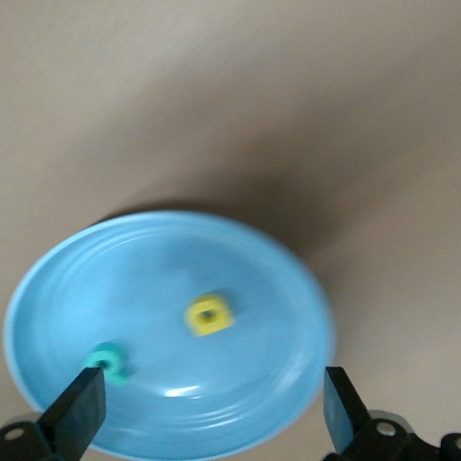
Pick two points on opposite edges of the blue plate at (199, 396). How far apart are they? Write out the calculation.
Actual size: about 19.2 cm
Opposite edges: (5, 335), (332, 335)
Size in pixels = 332 - 5 = 327 px
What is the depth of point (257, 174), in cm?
21.4
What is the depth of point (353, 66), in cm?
19.5
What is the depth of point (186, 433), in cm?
27.4
